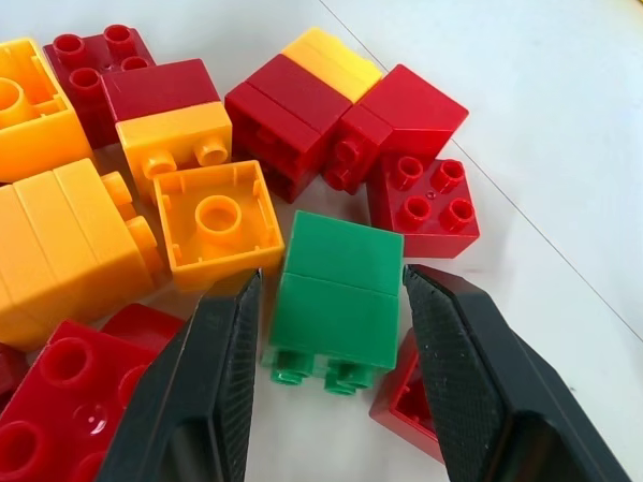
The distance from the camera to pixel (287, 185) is 14 centimetres.
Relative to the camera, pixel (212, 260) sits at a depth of 10 centimetres.
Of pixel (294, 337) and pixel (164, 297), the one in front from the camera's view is pixel (294, 337).
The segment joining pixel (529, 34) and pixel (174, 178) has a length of 20 centimetres.
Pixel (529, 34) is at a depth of 22 centimetres.
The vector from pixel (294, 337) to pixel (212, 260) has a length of 3 centimetres.
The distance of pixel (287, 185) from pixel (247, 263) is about 4 centimetres.
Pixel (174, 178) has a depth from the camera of 11 centimetres.
